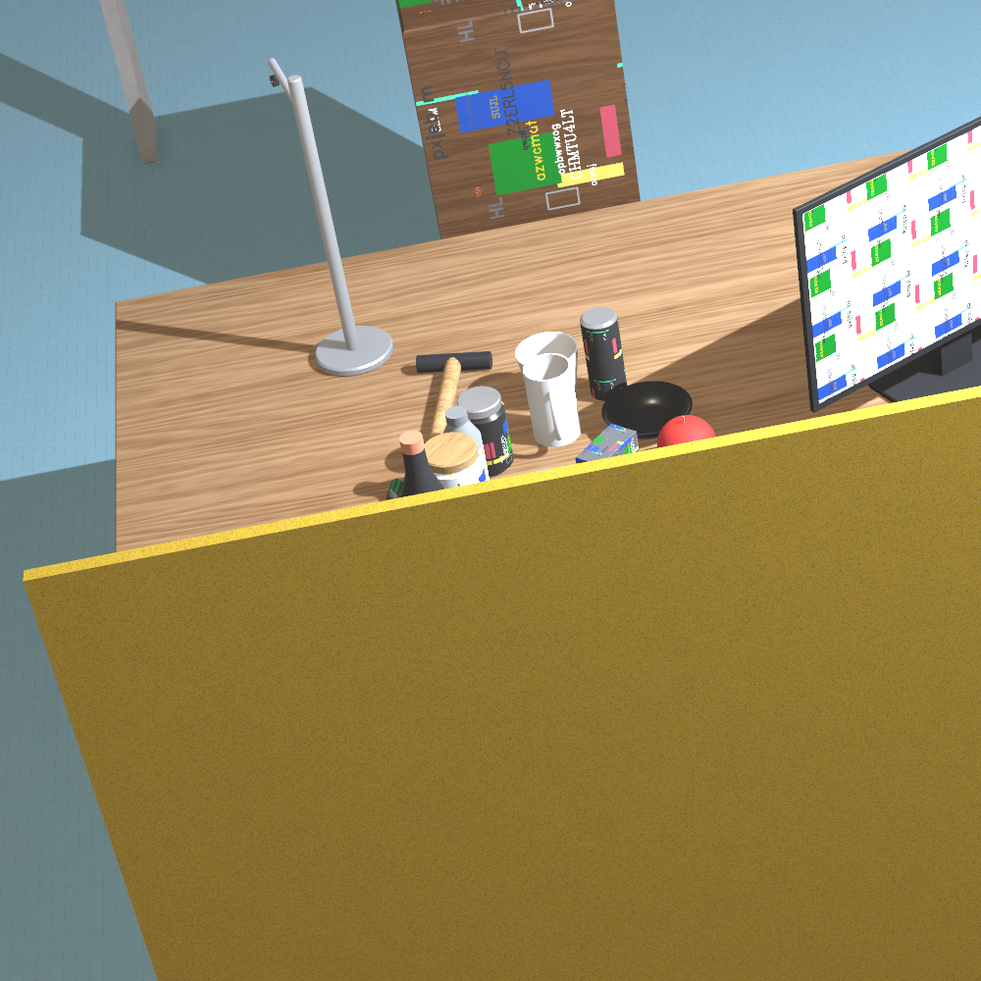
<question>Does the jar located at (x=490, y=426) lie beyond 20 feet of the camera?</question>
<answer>No</answer>
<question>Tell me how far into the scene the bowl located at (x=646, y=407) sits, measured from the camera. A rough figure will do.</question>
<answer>12 feet</answer>
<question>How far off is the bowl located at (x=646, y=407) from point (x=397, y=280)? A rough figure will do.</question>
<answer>2 feet</answer>
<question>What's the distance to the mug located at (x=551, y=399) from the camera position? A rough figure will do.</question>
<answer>11 feet</answer>
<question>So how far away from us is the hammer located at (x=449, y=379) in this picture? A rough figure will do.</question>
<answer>12 feet</answer>
